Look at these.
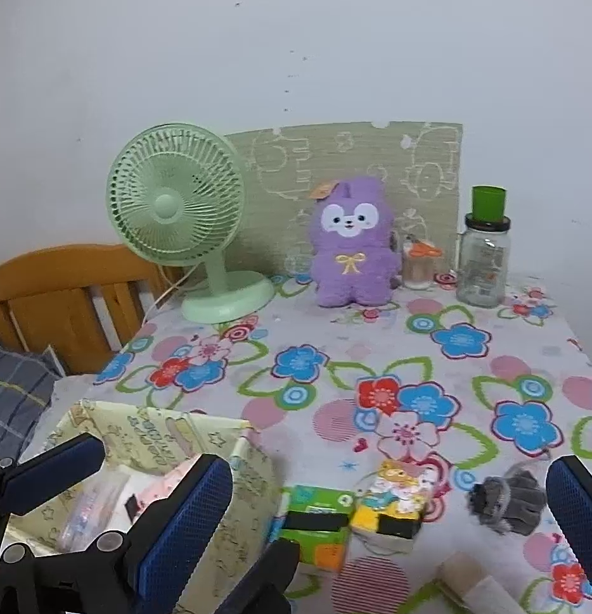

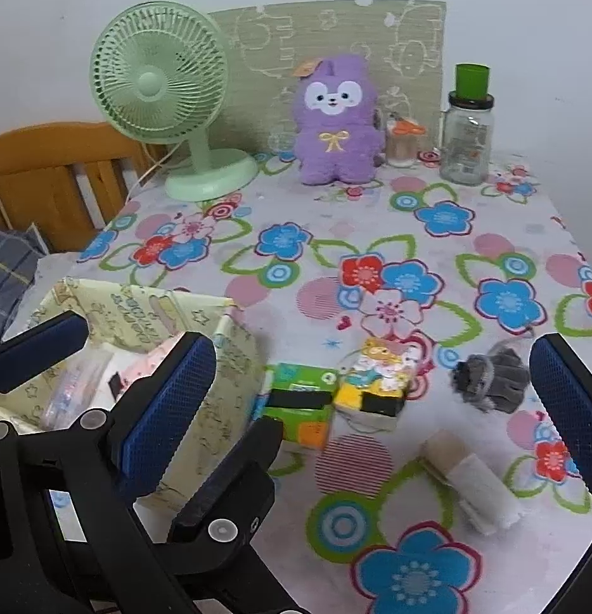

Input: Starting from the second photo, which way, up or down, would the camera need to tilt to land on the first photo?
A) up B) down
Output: A
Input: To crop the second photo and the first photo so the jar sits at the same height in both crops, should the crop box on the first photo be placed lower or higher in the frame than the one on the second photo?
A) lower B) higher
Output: A
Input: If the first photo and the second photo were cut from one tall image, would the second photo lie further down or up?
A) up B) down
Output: B
